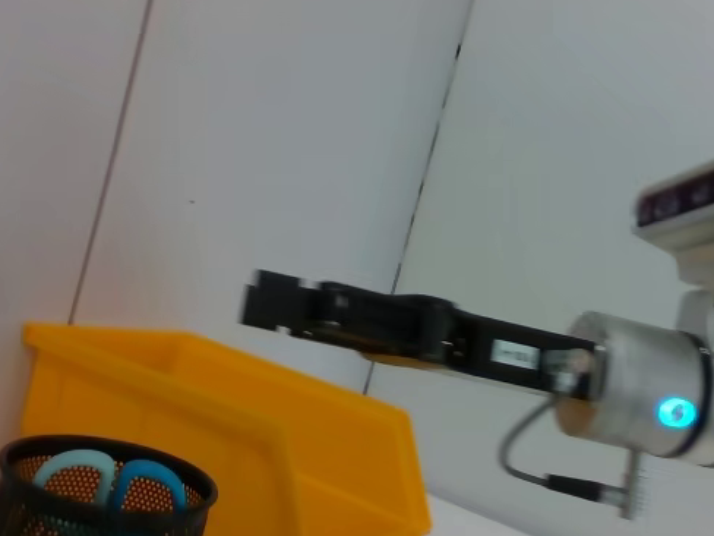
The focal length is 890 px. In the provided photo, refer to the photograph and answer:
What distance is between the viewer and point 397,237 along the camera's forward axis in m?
0.881

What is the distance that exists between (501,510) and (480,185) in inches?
12.25

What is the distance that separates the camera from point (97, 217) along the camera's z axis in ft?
1.774

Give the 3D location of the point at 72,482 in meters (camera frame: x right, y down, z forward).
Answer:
(-0.104, 0.079, 0.329)

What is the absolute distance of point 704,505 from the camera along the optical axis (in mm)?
748

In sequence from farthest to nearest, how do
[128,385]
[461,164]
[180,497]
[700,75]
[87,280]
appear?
[461,164] → [700,75] → [87,280] → [128,385] → [180,497]

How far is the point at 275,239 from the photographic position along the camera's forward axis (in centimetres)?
70.4

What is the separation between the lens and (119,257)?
0.564 m

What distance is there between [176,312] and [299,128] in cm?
17.4

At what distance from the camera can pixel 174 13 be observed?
552 millimetres

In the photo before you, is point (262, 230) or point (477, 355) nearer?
point (477, 355)

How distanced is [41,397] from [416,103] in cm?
46.4

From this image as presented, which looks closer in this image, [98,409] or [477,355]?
[477,355]

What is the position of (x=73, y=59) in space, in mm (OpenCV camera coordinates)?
(-153, -113, 497)

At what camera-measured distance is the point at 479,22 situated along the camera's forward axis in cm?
87.6

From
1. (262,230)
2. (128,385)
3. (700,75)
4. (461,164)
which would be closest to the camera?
(128,385)

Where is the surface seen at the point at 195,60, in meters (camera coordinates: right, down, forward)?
(-0.102, -0.131, 0.576)

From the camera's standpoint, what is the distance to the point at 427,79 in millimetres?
847

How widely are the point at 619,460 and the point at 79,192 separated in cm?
51.8

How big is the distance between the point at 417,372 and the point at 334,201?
0.707 feet

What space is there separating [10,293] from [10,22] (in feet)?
0.472

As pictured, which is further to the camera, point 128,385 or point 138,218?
point 138,218

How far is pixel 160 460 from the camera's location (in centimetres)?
38.8
